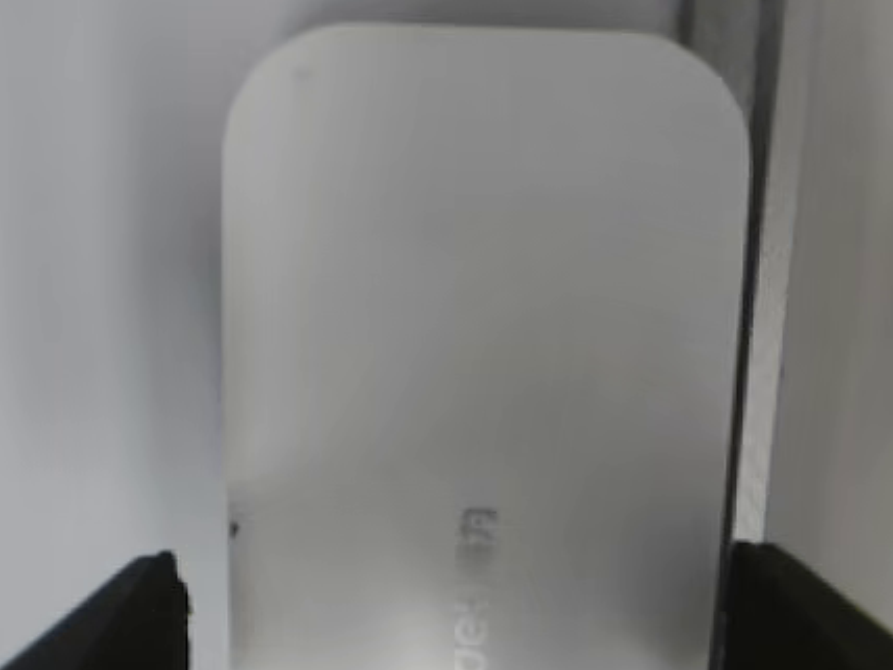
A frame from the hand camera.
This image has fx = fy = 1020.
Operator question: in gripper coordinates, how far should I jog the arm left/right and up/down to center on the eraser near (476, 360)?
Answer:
Right 4 mm; up 26 mm
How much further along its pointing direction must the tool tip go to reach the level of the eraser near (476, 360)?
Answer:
19 mm
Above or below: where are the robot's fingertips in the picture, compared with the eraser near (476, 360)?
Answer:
Below
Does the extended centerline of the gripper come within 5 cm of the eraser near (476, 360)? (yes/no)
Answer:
Yes
